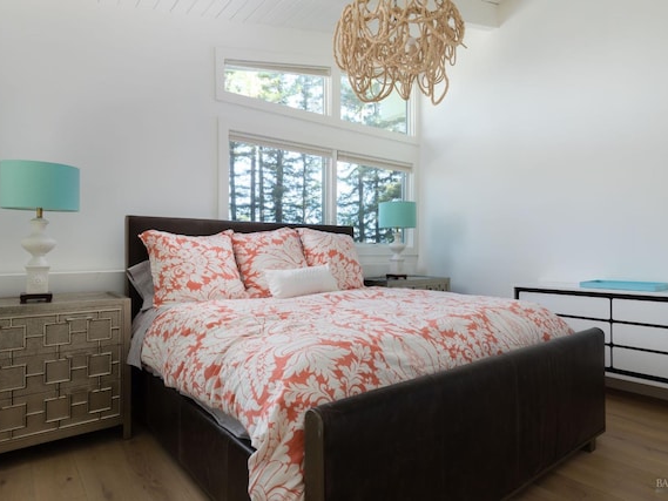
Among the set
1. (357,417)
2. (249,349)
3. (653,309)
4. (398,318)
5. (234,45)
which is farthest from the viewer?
(234,45)

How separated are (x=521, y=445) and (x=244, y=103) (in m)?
2.79

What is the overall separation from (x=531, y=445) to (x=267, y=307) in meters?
1.20

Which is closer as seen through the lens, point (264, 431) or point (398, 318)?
point (264, 431)

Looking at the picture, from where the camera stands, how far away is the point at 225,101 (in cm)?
310

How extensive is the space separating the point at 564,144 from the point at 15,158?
3680 millimetres

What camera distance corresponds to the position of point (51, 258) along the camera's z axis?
240cm

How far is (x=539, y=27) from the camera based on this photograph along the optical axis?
3.46 meters

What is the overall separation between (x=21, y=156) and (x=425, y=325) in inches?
92.6

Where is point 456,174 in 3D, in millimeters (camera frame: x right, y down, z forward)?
(1172, -735, 4115)

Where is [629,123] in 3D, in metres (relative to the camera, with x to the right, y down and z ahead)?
(2.01, -0.86, 2.94)

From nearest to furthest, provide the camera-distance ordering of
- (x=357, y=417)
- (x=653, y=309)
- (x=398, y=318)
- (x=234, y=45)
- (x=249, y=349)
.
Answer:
(x=357, y=417)
(x=249, y=349)
(x=398, y=318)
(x=653, y=309)
(x=234, y=45)

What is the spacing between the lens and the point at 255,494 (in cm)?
109

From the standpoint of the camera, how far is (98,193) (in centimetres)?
257

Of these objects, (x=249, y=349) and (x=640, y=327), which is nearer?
(x=249, y=349)

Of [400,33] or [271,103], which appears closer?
[400,33]

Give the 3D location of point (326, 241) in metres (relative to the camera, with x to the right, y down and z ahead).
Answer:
(-0.05, -0.07, 3.01)

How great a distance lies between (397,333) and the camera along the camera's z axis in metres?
1.45

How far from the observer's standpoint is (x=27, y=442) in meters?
1.83

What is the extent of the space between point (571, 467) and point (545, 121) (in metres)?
2.59

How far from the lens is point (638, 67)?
9.51 feet

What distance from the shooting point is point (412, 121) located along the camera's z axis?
4460mm

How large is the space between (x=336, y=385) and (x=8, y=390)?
156cm
